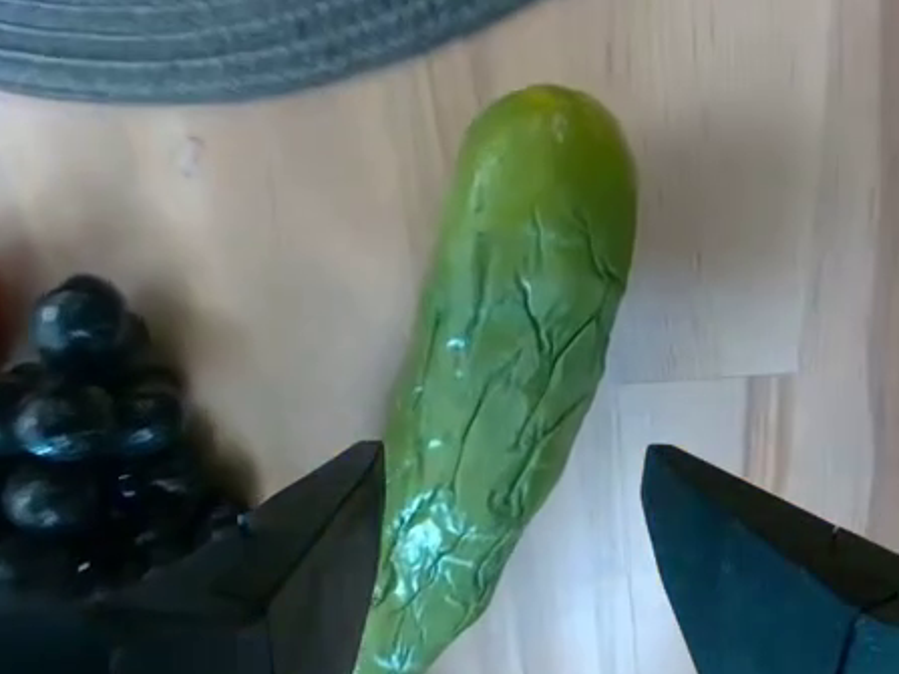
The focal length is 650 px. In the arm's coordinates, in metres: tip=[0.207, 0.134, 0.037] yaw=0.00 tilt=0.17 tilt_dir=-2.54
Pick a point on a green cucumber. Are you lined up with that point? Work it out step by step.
Green cucumber: pixel (503, 399)
Going straight down, the gripper lands at: (531, 437)
Offset right in the image: about -0.005 m
Offset up in the image: about 0.007 m
Image right, in the arm's axes = (cos(yaw), sin(yaw)) = (cos(0.00), sin(0.00)) = (1.000, 0.000)
Image up, in the arm's axes = (-sin(yaw), cos(yaw)) = (0.000, 1.000)
Move = offset right * image right + offset up * image up = -0.005 * (1.000, 0.000) + 0.007 * (0.000, 1.000) = (-0.005, 0.007) m
Goal = tip + move = (0.207, 0.134) + (-0.005, 0.007) = (0.202, 0.141) m
Length of the move = sqrt((-0.005)^2 + 0.007^2) = 0.009 m
Lined up (within 0.02 m)? 0.009 < 0.02, so yes
